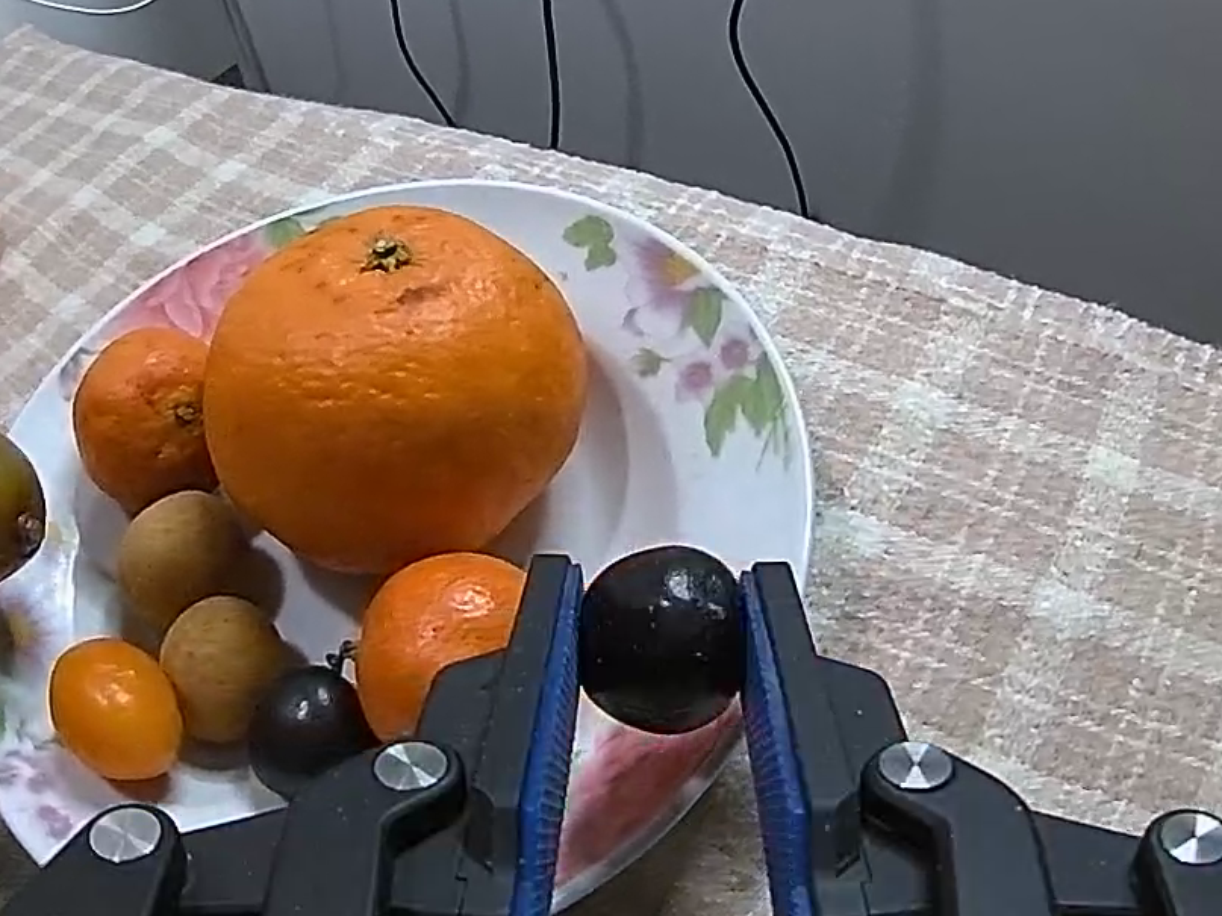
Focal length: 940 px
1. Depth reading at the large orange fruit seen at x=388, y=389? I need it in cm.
14.9 centimetres.
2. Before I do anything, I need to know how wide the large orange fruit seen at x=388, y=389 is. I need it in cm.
Probably around 7.1 centimetres.
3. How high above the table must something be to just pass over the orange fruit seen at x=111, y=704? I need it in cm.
It reaches 3.9 centimetres.
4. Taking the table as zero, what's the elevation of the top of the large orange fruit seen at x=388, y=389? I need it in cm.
It reaches 6.4 centimetres.
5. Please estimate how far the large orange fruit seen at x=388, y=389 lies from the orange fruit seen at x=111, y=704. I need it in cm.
They're about 7.5 centimetres apart.
